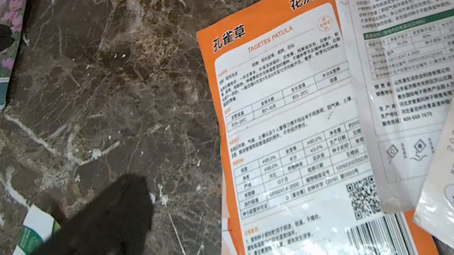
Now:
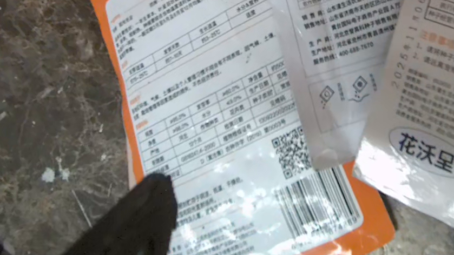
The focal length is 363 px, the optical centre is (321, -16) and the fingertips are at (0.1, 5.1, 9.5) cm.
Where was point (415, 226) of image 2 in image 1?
out of view
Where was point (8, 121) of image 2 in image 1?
[121, 149]
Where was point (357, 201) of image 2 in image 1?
[415, 246]
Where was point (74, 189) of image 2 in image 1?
[171, 214]
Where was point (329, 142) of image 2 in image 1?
[394, 191]
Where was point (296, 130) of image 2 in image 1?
[366, 179]
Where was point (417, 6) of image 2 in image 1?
out of view
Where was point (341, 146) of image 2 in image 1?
[403, 196]
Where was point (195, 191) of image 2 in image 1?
[279, 223]
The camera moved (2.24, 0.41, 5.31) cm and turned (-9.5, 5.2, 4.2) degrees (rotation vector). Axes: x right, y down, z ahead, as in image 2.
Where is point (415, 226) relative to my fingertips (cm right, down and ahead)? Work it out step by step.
Same point in image 1: out of view, so can't triangulate
Estimated depth ≈ 14.7 cm
Right of the camera ≈ 3.8 cm
Down from the camera ≈ 9.2 cm
Offset = (right, down, depth) - fingertips = (3.8, 9.2, 14.7) - (0.1, 5.1, 9.5) = (3.7, 4.1, 5.2) cm
If I closed now, would that point be between the fingertips? no
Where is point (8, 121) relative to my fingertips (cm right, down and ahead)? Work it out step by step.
Same point in image 1: (121, 149)
Lens distortion: small
Corrected for the turn = (121, 149) rotated by (9.5, -5.2, -4.2) degrees = (101, 102)
Disparity in x = 101 - 8 = 93 px
Pixels from centre = 101 - 321 = -220 px
Depth = (focal length · move right - pixels from centre · move ahead) / disparity = (363 · 2.24 - (-220) · 5.31) / 93 = (813.12 - (-1168.2)) / 93 = 1981.32 / 93 = 21.3 cm
Right of the camera ≈ -18.4 cm
Down from the camera ≈ 7.5 cm
Offset = (right, down, depth) - fingertips = (-18.4, 7.5, 21.3) - (0.1, 5.1, 9.5) = (-18.5, 2.4, 11.8) cm
If I closed now, would that point be between the fingertips? no
